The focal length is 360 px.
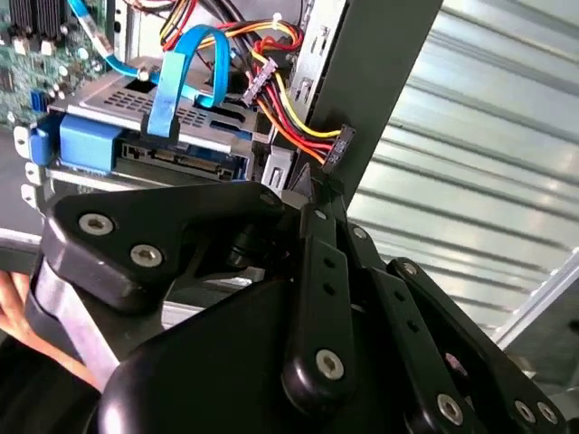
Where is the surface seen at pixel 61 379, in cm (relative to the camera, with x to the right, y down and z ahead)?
(-41.6, 30.1, 64.9)

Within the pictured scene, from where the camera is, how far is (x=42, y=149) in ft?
0.62

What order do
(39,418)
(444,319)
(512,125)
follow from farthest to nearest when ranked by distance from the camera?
(39,418), (512,125), (444,319)

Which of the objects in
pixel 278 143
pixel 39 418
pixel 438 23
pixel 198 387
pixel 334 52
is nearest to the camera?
pixel 198 387

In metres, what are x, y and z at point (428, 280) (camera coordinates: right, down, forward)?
(0.047, 0.022, 0.119)

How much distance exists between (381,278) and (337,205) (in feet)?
0.16

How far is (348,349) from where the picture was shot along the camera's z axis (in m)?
0.07

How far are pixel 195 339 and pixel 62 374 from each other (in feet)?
2.51

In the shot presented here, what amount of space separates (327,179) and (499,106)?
0.918 feet

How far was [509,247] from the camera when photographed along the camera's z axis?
0.45 metres

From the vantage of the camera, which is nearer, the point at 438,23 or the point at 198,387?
the point at 198,387

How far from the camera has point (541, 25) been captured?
307 mm

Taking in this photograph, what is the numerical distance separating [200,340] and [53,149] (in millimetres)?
181

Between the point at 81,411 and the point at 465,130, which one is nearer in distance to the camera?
the point at 465,130

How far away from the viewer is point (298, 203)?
13.1 centimetres

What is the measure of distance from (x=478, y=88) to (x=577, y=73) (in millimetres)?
90

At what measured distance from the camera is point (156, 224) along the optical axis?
80mm

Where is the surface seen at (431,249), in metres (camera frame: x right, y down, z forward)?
(0.180, 0.042, 0.448)

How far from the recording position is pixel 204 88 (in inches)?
10.50

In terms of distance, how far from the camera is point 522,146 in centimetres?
37.1

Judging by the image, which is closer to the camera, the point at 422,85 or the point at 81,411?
the point at 422,85

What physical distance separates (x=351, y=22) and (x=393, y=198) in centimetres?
28.0

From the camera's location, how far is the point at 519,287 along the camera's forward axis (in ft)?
1.61
